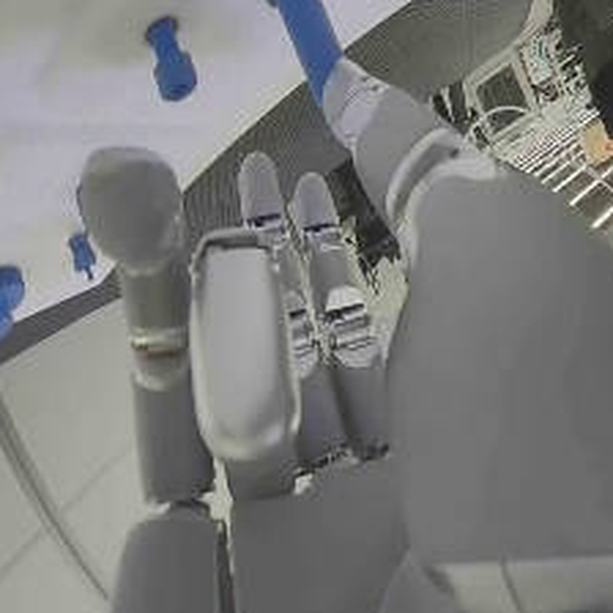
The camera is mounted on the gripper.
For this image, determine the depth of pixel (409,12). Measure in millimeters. 210 millimeters
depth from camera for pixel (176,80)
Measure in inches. 4.3 inches
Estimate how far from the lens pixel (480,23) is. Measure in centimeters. 29.8 centimeters
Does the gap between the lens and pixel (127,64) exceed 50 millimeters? Yes
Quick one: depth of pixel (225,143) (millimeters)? 249 millimeters
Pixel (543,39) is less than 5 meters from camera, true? Yes
